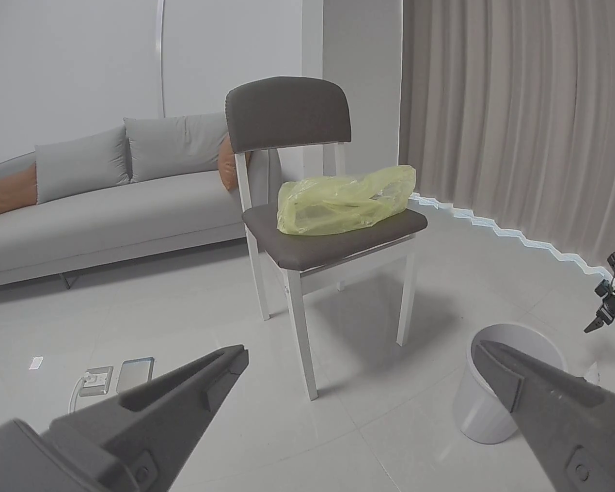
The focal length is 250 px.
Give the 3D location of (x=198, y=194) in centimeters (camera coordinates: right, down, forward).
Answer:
(-51.9, -23.6, 115.4)

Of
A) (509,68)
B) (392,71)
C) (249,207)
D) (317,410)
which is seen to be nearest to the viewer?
(317,410)

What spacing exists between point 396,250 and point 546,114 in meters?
1.406

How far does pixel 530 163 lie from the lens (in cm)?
113.3

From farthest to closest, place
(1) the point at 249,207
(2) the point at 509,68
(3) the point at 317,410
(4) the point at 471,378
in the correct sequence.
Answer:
1. (2) the point at 509,68
2. (1) the point at 249,207
3. (3) the point at 317,410
4. (4) the point at 471,378

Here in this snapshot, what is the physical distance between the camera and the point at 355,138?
6.804 feet

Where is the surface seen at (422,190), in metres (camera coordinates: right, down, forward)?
(1.031, -0.502, 2.079)

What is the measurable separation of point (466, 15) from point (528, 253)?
175.6 cm

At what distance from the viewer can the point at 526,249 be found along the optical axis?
1.178 meters

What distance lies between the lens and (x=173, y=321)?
3.117ft

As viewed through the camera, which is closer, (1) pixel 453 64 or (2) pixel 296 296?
(2) pixel 296 296

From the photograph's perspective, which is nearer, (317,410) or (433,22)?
(317,410)

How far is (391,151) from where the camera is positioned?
226.1 centimetres

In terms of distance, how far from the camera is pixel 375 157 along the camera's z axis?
7.309 ft

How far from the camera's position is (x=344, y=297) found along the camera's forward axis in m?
1.018

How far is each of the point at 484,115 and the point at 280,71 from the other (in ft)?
4.702

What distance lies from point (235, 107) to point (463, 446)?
1.026 m

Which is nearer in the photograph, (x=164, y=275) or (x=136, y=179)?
(x=164, y=275)

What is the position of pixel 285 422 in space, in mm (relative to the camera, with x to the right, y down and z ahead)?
(-72, 450, 580)

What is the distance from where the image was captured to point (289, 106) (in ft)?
2.185

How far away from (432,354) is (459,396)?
0.230 metres

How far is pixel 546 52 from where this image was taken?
76.7 centimetres

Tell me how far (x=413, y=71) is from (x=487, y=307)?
2077mm
